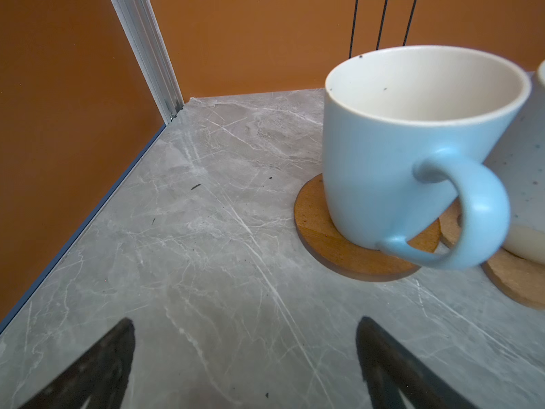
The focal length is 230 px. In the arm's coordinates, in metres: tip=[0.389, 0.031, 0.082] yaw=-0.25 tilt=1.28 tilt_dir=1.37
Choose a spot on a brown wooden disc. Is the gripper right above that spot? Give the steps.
Brown wooden disc: at (355, 261)
Going straight down, the gripper lands at: (261, 375)
Gap right in the image: about 0.073 m
Gap up in the image: about 0.060 m
Image right, in the arm's axes = (cos(yaw), sin(yaw)) = (cos(-0.25), sin(-0.25)) = (0.969, -0.247)
Image up, in the arm's axes = (-sin(yaw), cos(yaw)) = (0.247, 0.969)
Move = gap right * image right + gap up * image up = 0.073 * (0.969, -0.247) + 0.060 * (0.247, 0.969) = (0.086, 0.040) m
Target = tip + move = (0.389, 0.031) + (0.086, 0.040) = (0.475, 0.071) m
Distance to move = sqrt(0.086^2 + 0.040^2) = 0.095 m
Lined up (within 0.02 m)? 0.095 >= 0.02, so no
